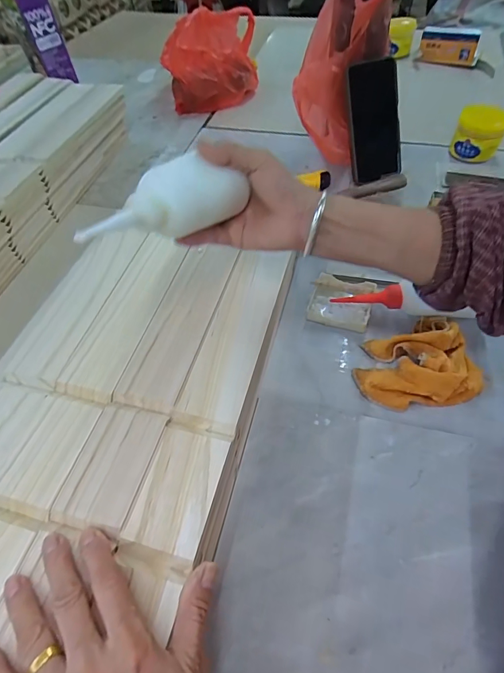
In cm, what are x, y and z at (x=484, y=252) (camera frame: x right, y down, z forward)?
(17.9, -6.4, 30.2)

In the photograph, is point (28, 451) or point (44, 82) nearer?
point (28, 451)

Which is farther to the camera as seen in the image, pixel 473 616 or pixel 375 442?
pixel 375 442

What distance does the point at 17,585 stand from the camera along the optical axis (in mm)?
253

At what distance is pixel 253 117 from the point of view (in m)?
0.841

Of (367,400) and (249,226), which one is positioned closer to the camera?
(249,226)

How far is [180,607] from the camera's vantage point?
24.3cm

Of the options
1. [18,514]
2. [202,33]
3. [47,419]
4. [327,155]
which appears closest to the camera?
[18,514]

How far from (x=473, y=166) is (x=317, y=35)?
0.331 metres

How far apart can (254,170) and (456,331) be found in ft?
0.927

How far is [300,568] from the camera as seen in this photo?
1.088 feet

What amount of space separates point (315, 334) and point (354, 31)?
461 millimetres

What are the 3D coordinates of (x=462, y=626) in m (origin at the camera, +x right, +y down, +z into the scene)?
(0.163, 0.224, 0.305)

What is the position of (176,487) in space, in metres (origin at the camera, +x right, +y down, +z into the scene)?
(-0.057, 0.113, 0.296)

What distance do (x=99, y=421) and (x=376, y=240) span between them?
282 mm

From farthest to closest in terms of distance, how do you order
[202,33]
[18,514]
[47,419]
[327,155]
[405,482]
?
[202,33] > [327,155] > [405,482] > [47,419] > [18,514]

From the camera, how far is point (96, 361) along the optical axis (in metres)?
0.363

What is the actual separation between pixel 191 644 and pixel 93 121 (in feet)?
2.501

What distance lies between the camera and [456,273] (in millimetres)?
315

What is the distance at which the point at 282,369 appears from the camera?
1.511 ft

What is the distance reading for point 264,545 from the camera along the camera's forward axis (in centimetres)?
34.1

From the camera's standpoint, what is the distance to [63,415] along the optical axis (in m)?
0.337

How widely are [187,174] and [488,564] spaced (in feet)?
1.325
